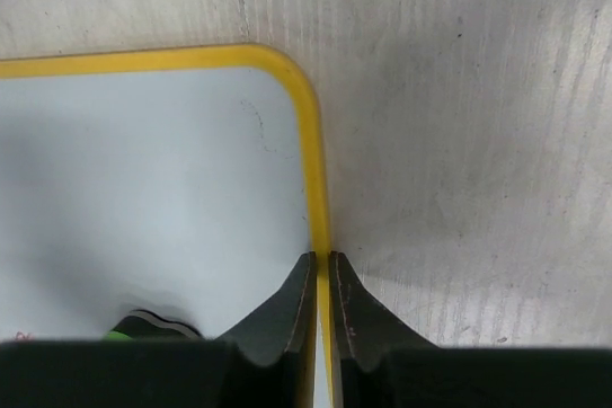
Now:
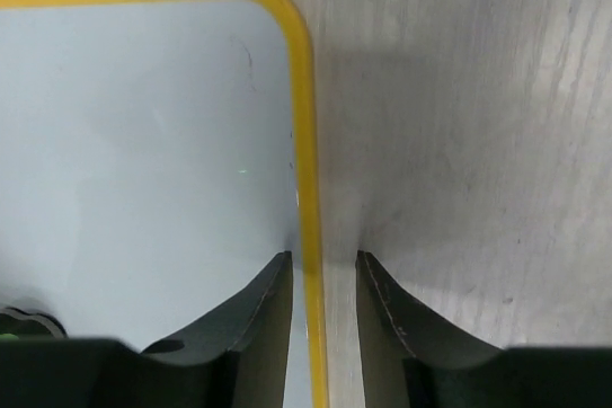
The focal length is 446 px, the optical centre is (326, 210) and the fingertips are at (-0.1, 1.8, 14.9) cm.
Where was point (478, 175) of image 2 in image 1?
[469, 223]
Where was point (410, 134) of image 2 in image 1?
[403, 183]
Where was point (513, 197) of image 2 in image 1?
[504, 246]
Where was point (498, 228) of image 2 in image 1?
[490, 271]
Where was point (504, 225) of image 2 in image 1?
[495, 270]
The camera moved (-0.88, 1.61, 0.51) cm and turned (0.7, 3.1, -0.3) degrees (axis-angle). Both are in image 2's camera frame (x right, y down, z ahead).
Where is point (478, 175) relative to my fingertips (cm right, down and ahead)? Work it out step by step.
In image 1: (469, 223)
Lens distortion: small
Corrected for the turn = (469, 223) rotated by (-0.7, -3.1, 0.3) degrees = (443, 229)
Parallax in y = 229 - 175 = 54 px
Pixels from centre = 229 - 210 = 19 px
Depth = (focal length · move down - pixels from centre · move ahead) / parallax = (446 · 1.61 - 19 · 0.51) / 54 = (718.06 - 9.69) / 54 = 708.37 / 54 = 13.1 cm
Right of the camera = (x - centre x) · depth / focal length = (478 - 326) · 13.1 / 446 = 4.5 cm
Down from the camera = (y - centre y) · depth / focal length = (175 - 210) · 13.1 / 446 = -1.0 cm
From the fingertips = (right, down, depth) - fingertips = (4.5, -1.0, 13.1) - (-0.1, 1.8, 14.9) = (4.6, -2.8, -1.8) cm
Would the fingertips close on that exact spot? no
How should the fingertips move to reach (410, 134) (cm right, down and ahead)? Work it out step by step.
In image 1: (403, 183)
Lens distortion: small
Corrected for the turn = (403, 183) rotated by (-0.7, -3.1, 0.3) degrees = (378, 189)
Parallax in y = 189 - 134 = 55 px
Pixels from centre = 189 - 210 = -21 px
Depth = (focal length · move down - pixels from centre · move ahead) / parallax = (446 · 1.61 - (-21) · 0.51) / 55 = (718.06 - (-10.71)) / 55 = 728.77 / 55 = 13.3 cm
Right of the camera = (x - centre x) · depth / focal length = (410 - 326) · 13.3 / 446 = 2.5 cm
Down from the camera = (y - centre y) · depth / focal length = (134 - 210) · 13.3 / 446 = -2.3 cm
From the fingertips = (right, down, depth) - fingertips = (2.5, -2.3, 13.3) - (-0.1, 1.8, 14.9) = (2.6, -4.1, -1.6) cm
Would the fingertips close on that exact spot? no
